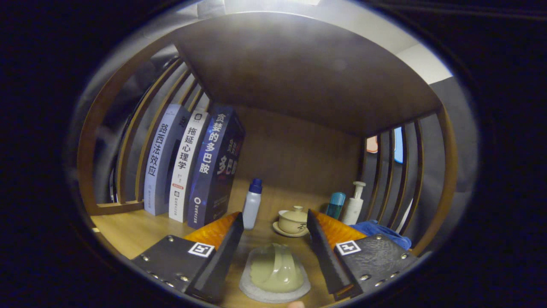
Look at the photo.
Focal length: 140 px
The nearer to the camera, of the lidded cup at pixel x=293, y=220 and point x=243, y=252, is point x=243, y=252.
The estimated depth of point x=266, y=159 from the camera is 16.4 inches.
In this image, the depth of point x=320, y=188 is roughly 16.6 inches.
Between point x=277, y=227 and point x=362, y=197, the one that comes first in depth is point x=277, y=227.
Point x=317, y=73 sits 8.6 inches from the camera.
